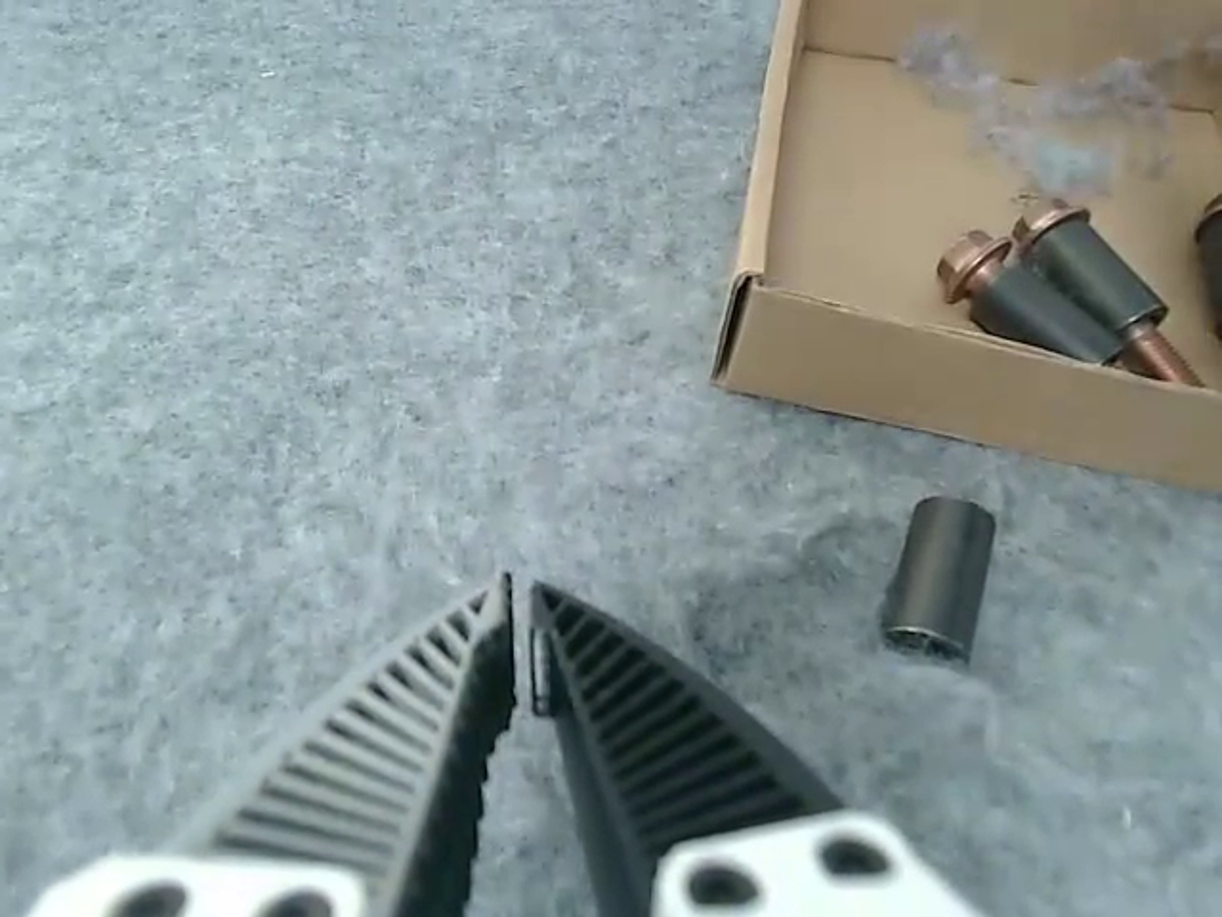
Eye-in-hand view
How long is the loose sleeve at its longest point in cm? Roughly is fine. Format: JSON
=> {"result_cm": 3}
What is the distance between the grey bench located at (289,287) and the loose sleeve located at (936,579), measured point to point in cm? Roughly is fine. Format: JSON
=> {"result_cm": 17}
At what distance from the camera does the loose sleeve appear in cm? Roughly is fine. Format: JSON
=> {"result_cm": 18}
